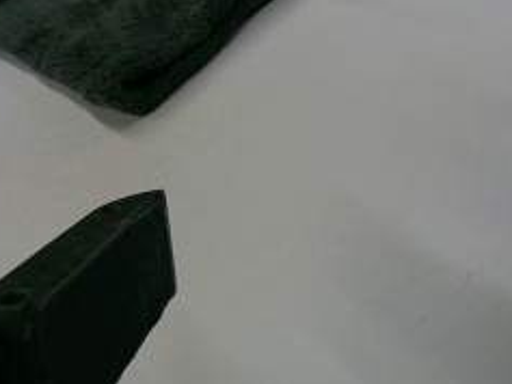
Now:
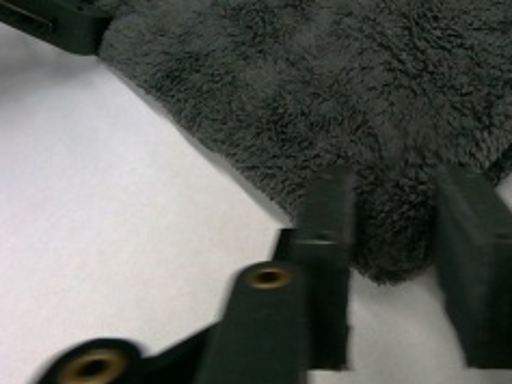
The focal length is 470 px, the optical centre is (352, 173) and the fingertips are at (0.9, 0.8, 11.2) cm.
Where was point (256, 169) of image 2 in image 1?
[65, 72]
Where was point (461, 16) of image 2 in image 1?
out of view
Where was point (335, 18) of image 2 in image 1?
[125, 6]
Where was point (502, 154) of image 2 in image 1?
[183, 52]
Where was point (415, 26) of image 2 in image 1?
[154, 1]
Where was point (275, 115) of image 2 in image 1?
[79, 47]
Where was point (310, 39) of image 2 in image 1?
[108, 15]
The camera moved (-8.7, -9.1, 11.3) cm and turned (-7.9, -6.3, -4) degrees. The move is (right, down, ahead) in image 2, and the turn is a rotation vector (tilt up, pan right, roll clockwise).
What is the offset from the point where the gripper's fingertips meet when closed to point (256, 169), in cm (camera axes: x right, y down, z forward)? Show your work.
Same point in image 1: (65, 72)
Lens distortion: small
Without the rotation = (65, 72) rotated by (7.9, 6.3, 4) degrees = (131, -8)
Disparity in y = -8 − 169 = -177 px
Pixels from centre = -8 − 173 = -181 px
Depth = (focal length × move down − pixels from centre × move ahead) ÷ disparity = (470 × (-9.1) − (-181) × 11.3) ÷ (-177) = (-4277 − (-2045.3)) ÷ (-177) = -2231.7 ÷ (-177) = 12.6 cm
Right of the camera = (x − centre x) × depth ÷ focal length = (256 − 352) × 12.6 ÷ 470 = -2.6 cm
Down from the camera = (y − centre y) × depth ÷ focal length = (169 − 173) × 12.6 ÷ 470 = -0.1 cm
Offset = (right, down, depth) − fingertips = (-2.6, -0.1, 12.6) − (0.9, 0.8, 11.2) = (-3.5, -0.9, 1.4) cm
Between the fingers? no
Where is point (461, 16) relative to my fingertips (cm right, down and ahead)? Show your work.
Same point in image 1: out of view, so can't triangulate
Depth ≈ 13.3 cm
Right of the camera = (x − centre x) × depth ÷ focal length = (461 − 352) × 13.3 ÷ 470 = 3.1 cm
Down from the camera = (y − centre y) × depth ÷ focal length = (16 − 173) × 13.3 ÷ 470 = -4.4 cm
Offset = (right, down, depth) − fingertips = (3.1, -4.4, 13.3) − (0.9, 0.8, 11.2) = (2.2, -5.2, 2.1) cm
Between the fingers? no
